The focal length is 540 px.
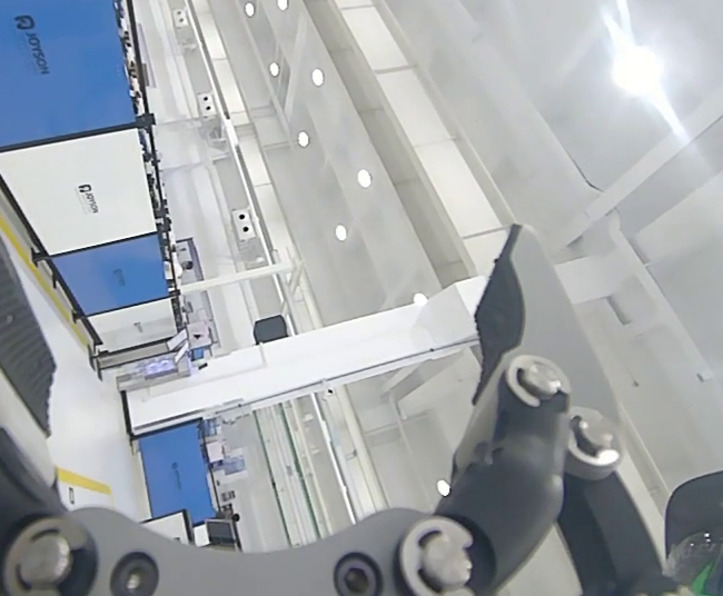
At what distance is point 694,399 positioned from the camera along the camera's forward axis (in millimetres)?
5705

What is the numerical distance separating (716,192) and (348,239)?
4863 mm

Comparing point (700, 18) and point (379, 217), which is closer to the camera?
point (700, 18)

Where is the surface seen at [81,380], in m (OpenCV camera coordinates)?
(-2.699, 0.856, 4.957)

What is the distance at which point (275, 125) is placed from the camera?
8.341 metres

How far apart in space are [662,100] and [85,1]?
15.488 feet

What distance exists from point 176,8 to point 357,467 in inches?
299.20

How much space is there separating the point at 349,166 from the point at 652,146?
3998 millimetres

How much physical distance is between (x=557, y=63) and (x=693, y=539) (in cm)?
589.1

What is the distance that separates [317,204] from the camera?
8.492m

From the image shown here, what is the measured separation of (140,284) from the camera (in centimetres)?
480.0

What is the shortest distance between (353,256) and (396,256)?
95.8 cm

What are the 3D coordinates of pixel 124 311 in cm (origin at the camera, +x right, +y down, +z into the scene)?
(-239.9, 18.2, 520.7)

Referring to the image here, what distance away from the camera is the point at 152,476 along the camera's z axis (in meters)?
6.846

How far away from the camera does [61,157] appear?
3.025 metres

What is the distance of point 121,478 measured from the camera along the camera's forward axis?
5.820 metres

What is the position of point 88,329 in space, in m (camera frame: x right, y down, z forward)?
(-2.834, 0.383, 5.284)

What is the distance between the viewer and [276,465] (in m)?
8.332

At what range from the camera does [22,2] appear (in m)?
2.002
